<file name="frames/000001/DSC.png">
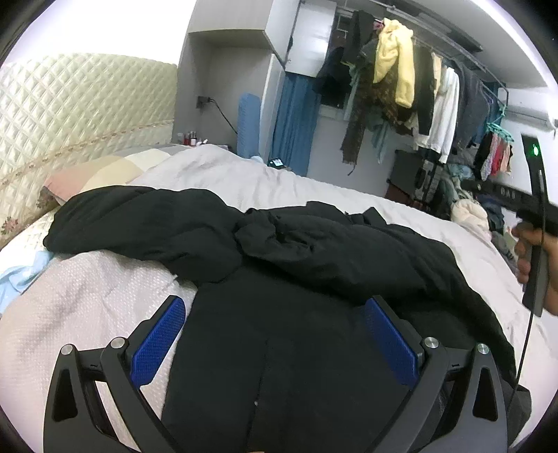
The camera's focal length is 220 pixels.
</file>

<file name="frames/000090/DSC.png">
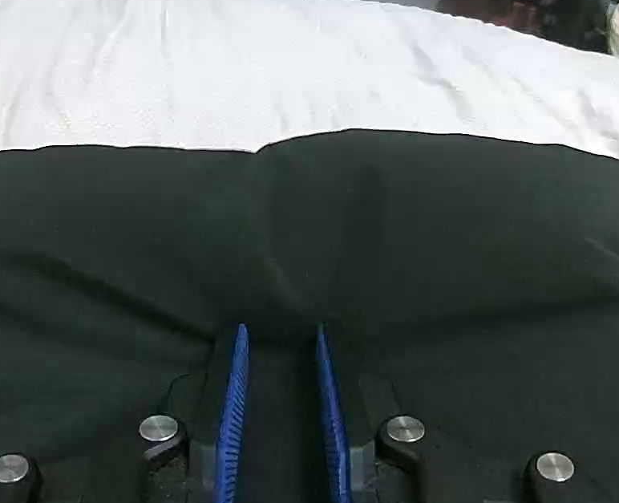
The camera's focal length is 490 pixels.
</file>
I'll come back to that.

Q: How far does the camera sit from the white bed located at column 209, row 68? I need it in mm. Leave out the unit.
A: 529
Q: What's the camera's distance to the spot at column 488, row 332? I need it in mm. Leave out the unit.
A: 139
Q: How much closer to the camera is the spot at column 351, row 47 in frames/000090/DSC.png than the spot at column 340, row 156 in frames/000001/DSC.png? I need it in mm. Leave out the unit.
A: 1509
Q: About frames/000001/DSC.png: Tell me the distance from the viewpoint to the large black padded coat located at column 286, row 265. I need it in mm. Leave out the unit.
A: 301
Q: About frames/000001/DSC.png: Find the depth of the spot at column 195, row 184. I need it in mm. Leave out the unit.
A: 585
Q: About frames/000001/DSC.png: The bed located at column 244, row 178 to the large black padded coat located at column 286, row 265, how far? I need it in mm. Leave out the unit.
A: 533
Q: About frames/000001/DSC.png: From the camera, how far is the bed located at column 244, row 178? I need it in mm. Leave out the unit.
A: 756
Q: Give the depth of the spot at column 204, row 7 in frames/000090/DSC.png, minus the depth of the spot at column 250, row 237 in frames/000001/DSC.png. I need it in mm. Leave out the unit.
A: 302
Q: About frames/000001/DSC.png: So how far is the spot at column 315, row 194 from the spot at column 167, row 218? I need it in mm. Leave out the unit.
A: 565
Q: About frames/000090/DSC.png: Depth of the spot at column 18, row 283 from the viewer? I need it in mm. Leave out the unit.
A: 123
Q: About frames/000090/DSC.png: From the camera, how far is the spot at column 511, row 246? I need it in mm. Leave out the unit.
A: 147
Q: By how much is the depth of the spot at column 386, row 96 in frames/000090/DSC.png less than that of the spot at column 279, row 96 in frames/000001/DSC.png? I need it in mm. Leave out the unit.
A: 1131
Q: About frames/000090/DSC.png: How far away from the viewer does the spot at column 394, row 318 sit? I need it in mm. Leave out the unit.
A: 136
